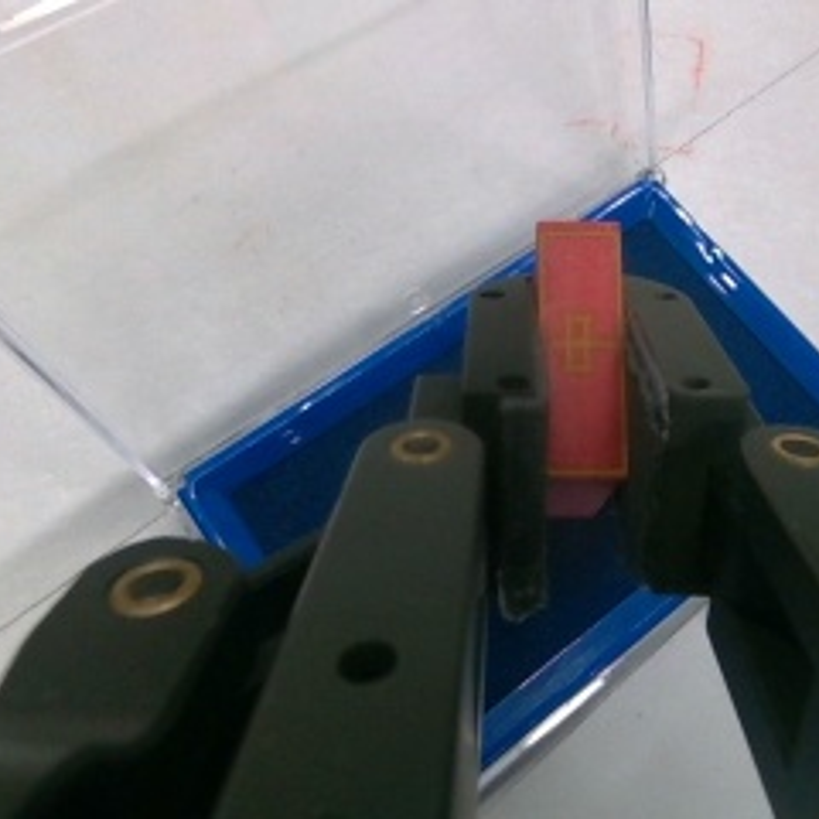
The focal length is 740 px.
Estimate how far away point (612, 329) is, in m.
0.105
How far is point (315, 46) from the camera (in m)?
0.211
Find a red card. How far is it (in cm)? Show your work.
Location: (581, 349)
Edge pixels: (576, 225), (590, 514)
Size in the image = sqrt((590 - 576)**2 + (514 - 225)**2) = 289 px
Physical size ~ 4.3 cm
Distance from the camera = focal length * physical size / size in the image = 740 * 4.3 / 289 = 11.0 cm
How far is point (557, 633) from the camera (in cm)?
14.7
